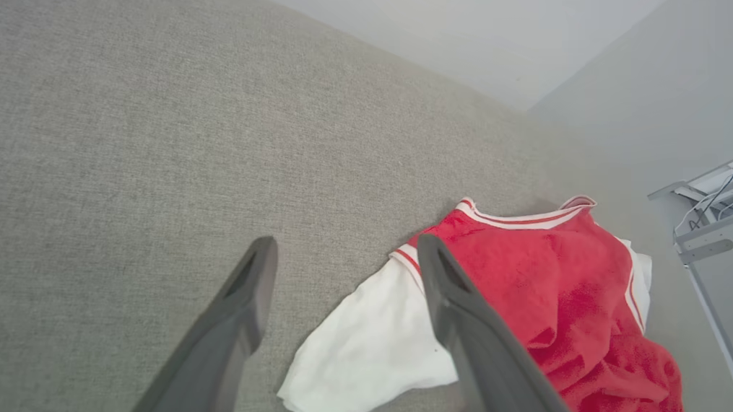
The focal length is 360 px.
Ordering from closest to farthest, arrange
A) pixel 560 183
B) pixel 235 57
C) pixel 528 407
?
pixel 528 407
pixel 235 57
pixel 560 183

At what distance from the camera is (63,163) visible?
0.599ft

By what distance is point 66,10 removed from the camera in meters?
0.228

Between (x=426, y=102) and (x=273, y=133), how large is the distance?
0.194 m

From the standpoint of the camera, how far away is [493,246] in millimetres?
283

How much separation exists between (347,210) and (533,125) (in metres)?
0.374

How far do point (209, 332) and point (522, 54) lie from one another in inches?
29.59

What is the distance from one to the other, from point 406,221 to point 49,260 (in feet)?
0.721

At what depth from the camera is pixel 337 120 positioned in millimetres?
298

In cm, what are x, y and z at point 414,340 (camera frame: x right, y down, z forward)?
(2.8, 8.1, 22.0)

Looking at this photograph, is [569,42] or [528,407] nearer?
[528,407]

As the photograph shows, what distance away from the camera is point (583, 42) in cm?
66.0

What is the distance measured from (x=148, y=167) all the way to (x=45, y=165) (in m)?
0.050

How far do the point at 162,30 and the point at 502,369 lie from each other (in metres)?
0.313

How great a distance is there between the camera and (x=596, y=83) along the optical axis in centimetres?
75.1

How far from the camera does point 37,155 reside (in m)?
0.178

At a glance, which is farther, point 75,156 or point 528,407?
point 75,156

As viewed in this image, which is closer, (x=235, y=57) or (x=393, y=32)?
(x=235, y=57)

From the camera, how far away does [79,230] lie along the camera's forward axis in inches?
6.85

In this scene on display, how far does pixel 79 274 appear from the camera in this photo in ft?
0.547

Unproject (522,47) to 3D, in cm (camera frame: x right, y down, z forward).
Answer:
(29.1, -29.6, 65.5)

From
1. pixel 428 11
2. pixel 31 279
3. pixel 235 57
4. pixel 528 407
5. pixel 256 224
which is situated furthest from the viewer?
pixel 428 11

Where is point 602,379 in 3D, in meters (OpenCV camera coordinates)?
(0.163, 0.120, 0.252)
